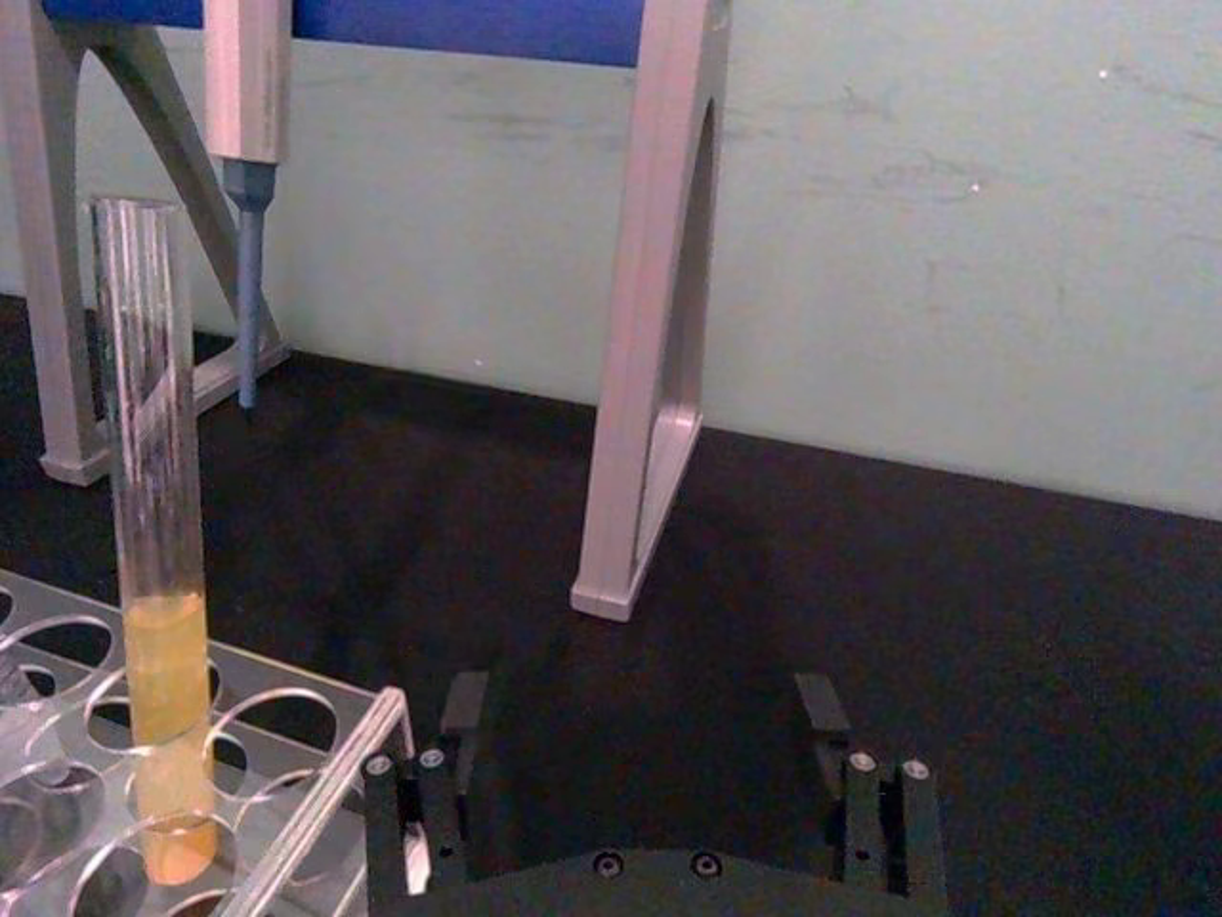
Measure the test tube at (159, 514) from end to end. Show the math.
Physical span ≈ 15.0 cm
Edges: (136, 198), (187, 878)
Apparent span = sqrt((187 - 136)^2 + (878 - 198)^2) = 682 px
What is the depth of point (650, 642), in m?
0.305
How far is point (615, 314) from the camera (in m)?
0.276
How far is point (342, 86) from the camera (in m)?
0.414
